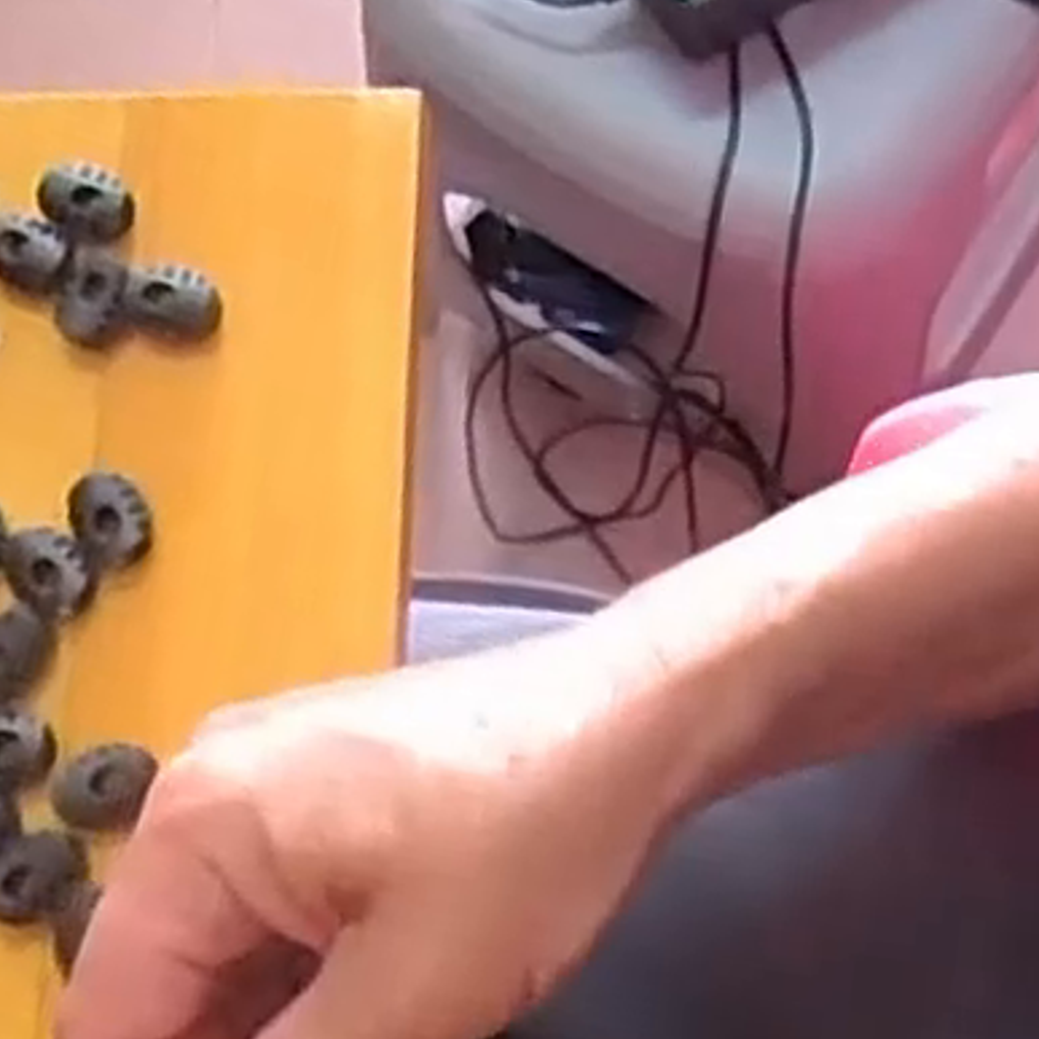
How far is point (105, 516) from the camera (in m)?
0.42
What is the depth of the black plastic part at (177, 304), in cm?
44.0
